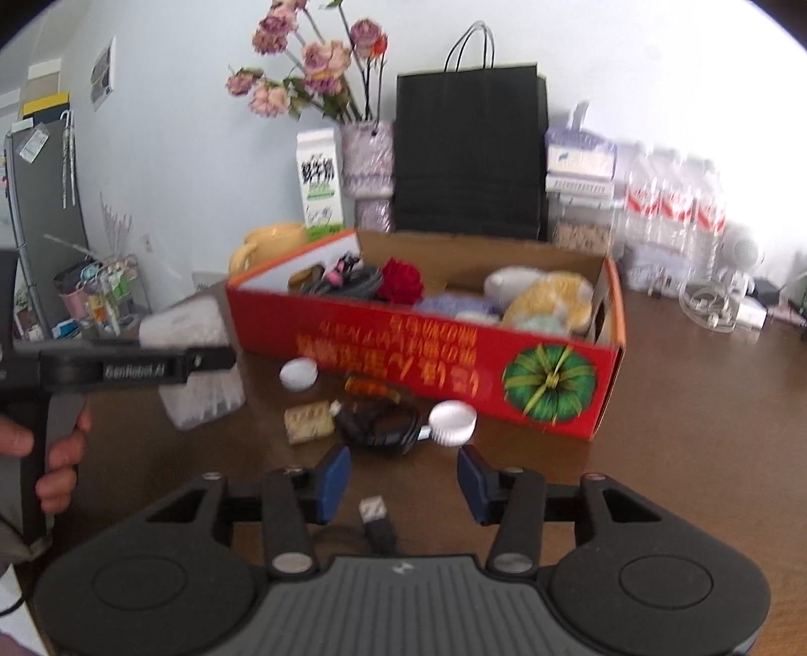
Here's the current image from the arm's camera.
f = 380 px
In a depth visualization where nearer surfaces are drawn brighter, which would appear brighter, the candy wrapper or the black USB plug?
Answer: the black USB plug
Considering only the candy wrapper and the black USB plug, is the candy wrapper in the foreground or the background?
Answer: the background
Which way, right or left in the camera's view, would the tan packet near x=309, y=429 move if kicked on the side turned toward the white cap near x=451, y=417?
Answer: left
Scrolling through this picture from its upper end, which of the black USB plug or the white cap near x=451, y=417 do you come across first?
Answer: the white cap
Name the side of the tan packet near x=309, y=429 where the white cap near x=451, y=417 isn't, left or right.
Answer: left
